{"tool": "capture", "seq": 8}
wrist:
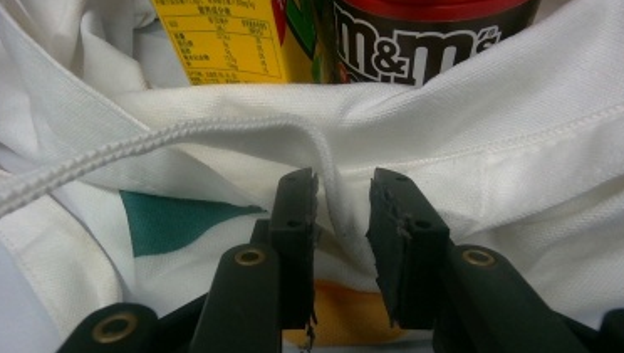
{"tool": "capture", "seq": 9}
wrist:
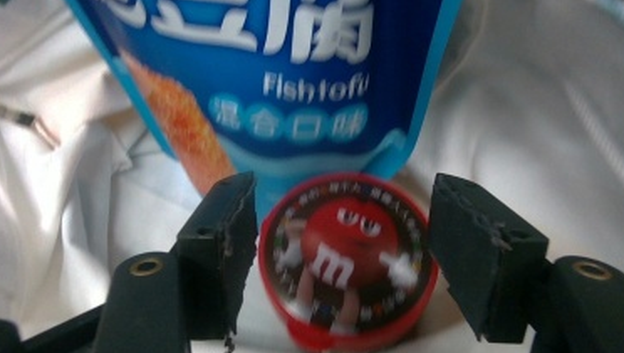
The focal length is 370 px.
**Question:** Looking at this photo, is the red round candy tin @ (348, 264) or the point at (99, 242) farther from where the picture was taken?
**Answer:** the point at (99, 242)

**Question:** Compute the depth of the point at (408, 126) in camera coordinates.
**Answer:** 5.8 inches

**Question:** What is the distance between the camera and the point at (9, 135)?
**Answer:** 8.0 inches

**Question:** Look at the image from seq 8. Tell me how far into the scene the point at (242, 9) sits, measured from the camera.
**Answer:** 4.1 inches

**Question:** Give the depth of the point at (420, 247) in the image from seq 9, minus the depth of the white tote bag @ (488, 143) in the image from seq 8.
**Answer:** 1.4 inches

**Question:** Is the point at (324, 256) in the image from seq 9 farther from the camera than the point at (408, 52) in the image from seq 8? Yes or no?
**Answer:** yes

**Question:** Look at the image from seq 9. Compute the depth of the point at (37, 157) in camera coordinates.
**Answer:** 7.6 inches

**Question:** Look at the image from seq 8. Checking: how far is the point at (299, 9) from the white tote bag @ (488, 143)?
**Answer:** 2.7 inches

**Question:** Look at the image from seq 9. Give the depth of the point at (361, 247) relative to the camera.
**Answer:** 5.0 inches

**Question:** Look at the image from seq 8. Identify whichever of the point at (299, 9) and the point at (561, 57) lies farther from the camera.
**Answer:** the point at (299, 9)

